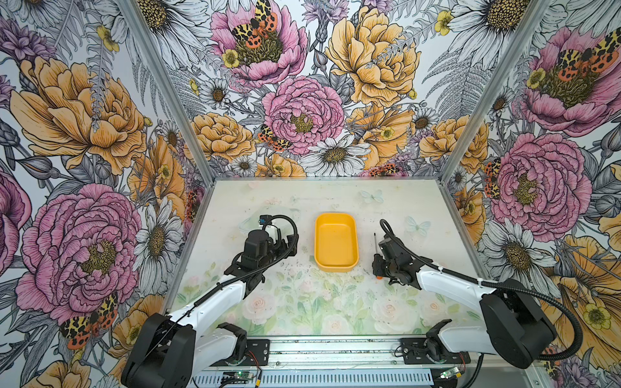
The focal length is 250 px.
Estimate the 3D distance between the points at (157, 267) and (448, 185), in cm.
133.6
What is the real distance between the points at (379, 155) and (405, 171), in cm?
19.1
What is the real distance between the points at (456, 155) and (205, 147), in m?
1.166
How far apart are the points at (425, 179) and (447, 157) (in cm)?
14.7
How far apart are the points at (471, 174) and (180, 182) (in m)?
1.244
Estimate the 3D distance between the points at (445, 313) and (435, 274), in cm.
35.3
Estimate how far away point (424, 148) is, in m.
1.147
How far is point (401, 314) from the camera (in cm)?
82.9
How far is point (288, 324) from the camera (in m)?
0.807
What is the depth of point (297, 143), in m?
1.120
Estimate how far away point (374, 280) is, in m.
0.894
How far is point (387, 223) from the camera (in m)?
0.793
